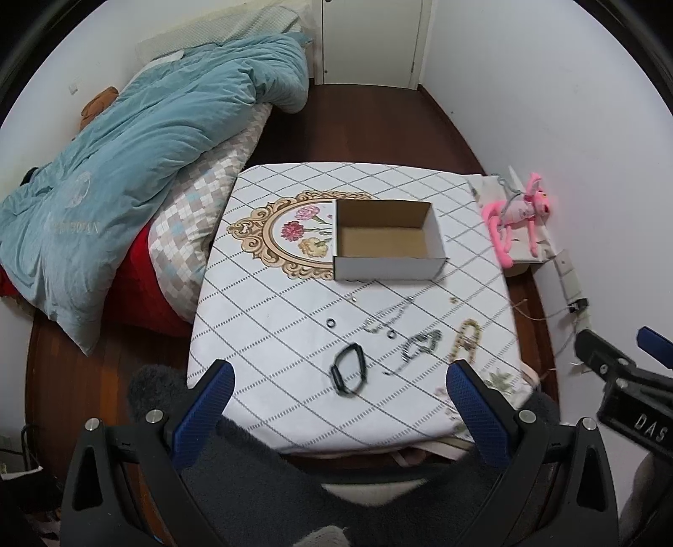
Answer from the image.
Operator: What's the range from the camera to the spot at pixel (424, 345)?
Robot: It's about 38.0 centimeters away.
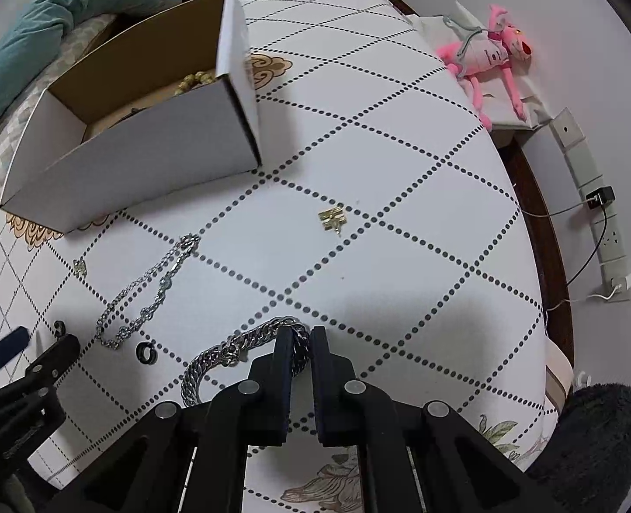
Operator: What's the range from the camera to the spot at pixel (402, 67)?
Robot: It's about 16.5 centimeters away.
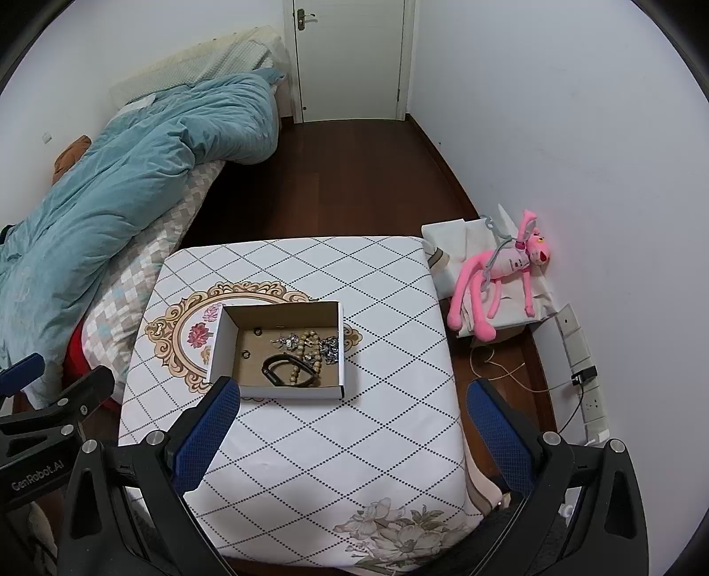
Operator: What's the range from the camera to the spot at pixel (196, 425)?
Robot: It's about 7.2 centimeters away.
